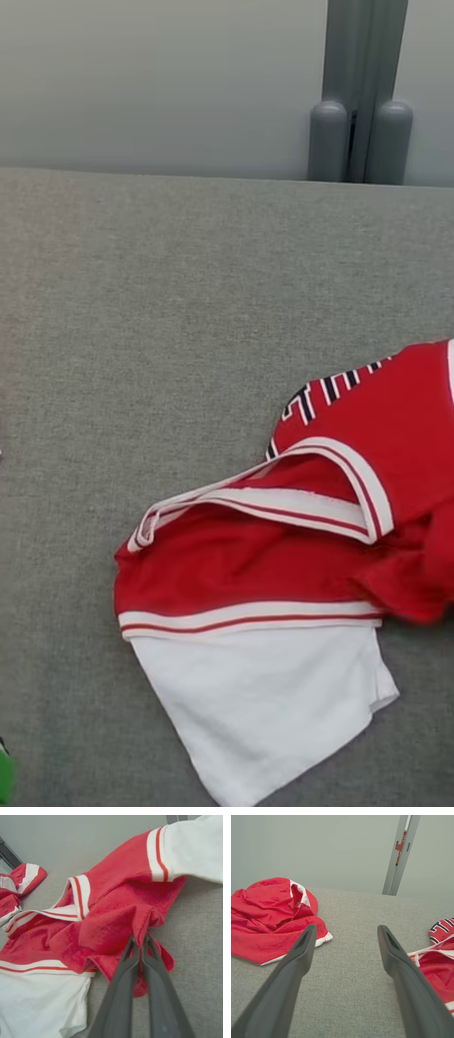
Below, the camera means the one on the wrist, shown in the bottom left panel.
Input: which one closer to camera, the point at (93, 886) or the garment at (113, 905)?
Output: the garment at (113, 905)
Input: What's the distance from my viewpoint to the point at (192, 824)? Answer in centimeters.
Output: 15.7 centimeters
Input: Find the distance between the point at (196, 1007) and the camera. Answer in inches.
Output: 3.9 inches
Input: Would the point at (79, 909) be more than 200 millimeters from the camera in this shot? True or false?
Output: false
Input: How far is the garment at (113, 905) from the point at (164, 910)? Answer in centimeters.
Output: 4.8 centimeters
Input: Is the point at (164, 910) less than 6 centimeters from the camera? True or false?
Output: false
